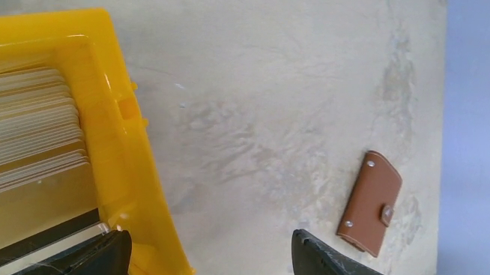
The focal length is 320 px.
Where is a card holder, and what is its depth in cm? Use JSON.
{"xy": [368, 213], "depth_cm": 36.1}
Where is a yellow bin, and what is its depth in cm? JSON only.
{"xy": [68, 37], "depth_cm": 11.8}
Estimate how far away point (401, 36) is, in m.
0.386
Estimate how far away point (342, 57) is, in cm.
32.0
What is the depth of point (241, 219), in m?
0.266
